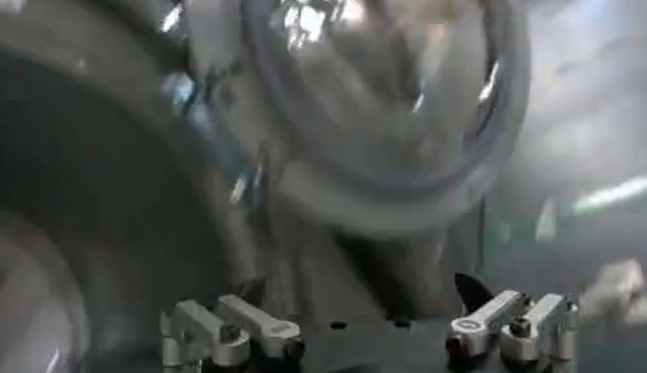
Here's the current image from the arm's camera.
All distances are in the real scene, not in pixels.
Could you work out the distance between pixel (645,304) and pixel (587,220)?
27.8 cm
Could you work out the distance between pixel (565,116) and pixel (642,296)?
87.2 cm
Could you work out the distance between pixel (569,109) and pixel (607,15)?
98.8 cm
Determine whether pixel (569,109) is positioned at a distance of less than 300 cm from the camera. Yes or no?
yes
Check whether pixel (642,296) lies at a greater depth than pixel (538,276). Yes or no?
no
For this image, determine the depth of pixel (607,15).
201.0 cm
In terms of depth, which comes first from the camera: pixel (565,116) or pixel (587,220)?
pixel (587,220)
